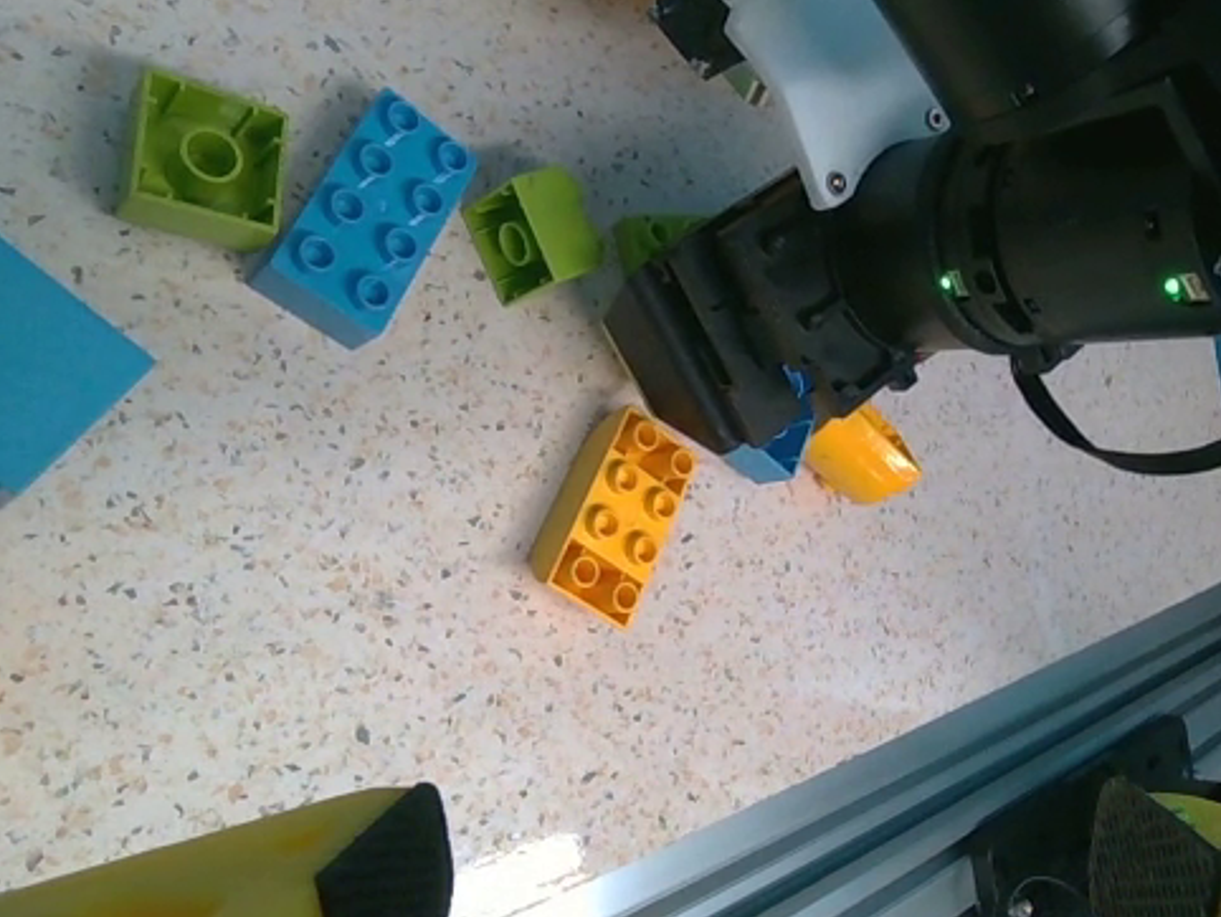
**Question:** Answer false or true: the blue brick at x=366, y=216 is to the right of the orange brick at x=616, y=518.
**Answer:** false

**Question:** Would pulling the blue brick at x=366, y=216 to the right bring it closer to the centre of the photo?
**Answer:** yes

**Question:** In image coordinates where x increases rightward, what sign, positive or negative, does the horizontal displacement from the orange brick at x=616, y=518 to the aluminium rail at x=963, y=811 have?
**Answer:** positive

**Question:** If an editor dragged the two together until they overlapped, respecting occlusion by depth, which of the blue brick at x=366, y=216 or the aluminium rail at x=963, y=811 would stay fully visible?
**Answer:** the blue brick

